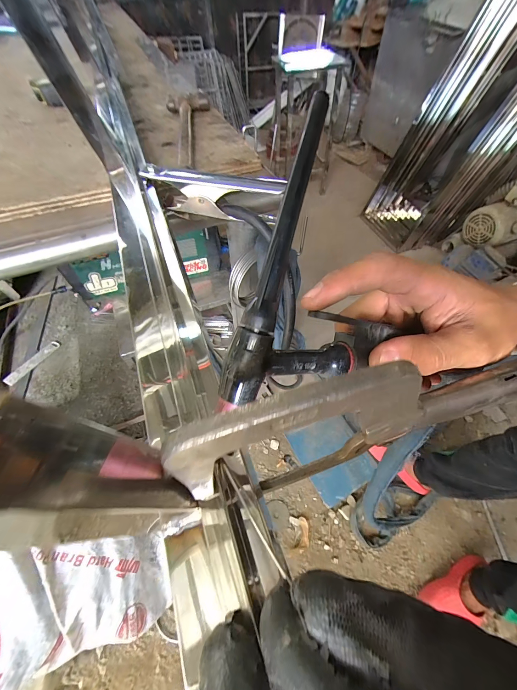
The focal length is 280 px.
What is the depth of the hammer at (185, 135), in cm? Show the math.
Edge pixels: (179, 96), (192, 168)
Physical span parallel to the image plane ≈ 11.9 cm
Span in pixels = √((192 − 179)² + (168 − 96)²) = 73 px
Distance from the camera = focal length × physical span ÷ span in pixels = 280 × 11.9 ÷ 73 = 45.6 cm
